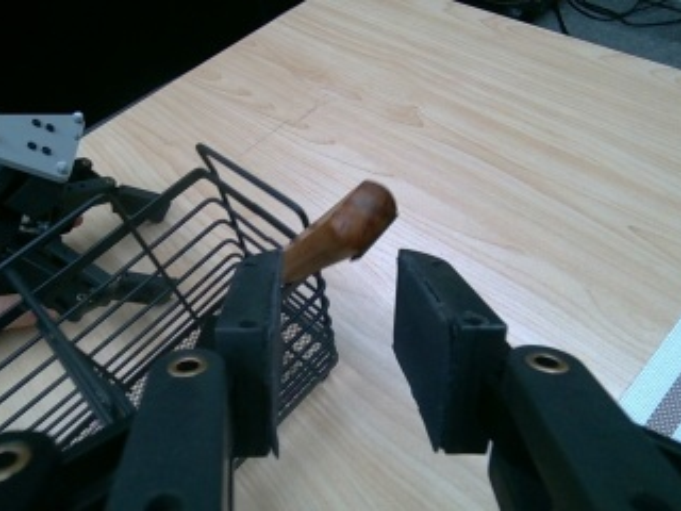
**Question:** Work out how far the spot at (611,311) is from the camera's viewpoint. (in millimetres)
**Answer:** 289 millimetres

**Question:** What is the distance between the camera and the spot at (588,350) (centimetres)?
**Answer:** 27.6 centimetres

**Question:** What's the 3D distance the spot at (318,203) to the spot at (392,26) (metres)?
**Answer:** 0.256 metres

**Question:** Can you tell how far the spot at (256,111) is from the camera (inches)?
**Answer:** 17.1 inches

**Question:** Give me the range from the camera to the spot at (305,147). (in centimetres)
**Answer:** 39.9 centimetres

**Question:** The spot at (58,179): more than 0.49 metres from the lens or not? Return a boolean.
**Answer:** false

